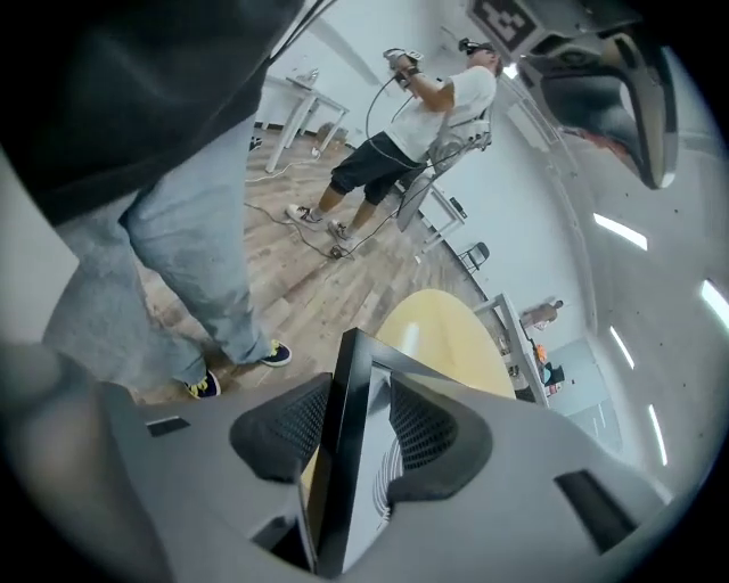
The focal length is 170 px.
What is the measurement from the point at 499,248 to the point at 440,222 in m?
1.62

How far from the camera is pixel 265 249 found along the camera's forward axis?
0.96m

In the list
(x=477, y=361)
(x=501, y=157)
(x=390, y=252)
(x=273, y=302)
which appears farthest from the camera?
(x=501, y=157)

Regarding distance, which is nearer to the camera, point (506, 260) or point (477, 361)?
point (477, 361)

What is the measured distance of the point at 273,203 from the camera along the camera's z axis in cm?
116.3

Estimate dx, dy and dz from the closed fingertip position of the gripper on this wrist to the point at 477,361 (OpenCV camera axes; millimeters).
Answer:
(237, 94, 186)

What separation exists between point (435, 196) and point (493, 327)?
11.516ft

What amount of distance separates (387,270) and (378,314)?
55.9 centimetres

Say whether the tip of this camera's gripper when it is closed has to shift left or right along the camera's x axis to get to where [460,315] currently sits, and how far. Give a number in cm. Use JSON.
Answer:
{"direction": "right", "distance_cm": 20.6}

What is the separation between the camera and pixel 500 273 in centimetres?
376.7

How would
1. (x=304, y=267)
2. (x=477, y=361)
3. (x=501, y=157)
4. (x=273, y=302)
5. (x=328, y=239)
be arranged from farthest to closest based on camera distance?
(x=501, y=157) → (x=328, y=239) → (x=304, y=267) → (x=273, y=302) → (x=477, y=361)

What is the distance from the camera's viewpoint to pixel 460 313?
32.5 cm

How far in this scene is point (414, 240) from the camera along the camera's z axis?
8.627 feet

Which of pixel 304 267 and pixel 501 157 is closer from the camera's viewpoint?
pixel 304 267

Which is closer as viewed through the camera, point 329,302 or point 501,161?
point 329,302

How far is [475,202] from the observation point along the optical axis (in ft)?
10.62

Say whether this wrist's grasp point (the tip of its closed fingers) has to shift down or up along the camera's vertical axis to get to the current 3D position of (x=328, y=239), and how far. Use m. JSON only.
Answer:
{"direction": "up", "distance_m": 0.450}

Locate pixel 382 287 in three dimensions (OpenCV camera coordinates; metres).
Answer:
(0.170, -0.007, 1.519)

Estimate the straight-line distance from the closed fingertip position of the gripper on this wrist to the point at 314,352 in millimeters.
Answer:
873

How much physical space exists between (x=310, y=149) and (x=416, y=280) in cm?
234.6

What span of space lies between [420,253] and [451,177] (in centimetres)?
227.7

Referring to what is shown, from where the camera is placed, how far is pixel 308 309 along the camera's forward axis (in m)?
0.98

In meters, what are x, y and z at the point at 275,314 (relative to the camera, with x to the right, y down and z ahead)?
(-0.463, 0.140, 0.845)

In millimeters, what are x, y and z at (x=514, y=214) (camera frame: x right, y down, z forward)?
(3405, -1660, 2961)

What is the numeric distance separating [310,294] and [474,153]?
427.6cm

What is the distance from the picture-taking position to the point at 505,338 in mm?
4065

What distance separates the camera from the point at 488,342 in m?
0.36
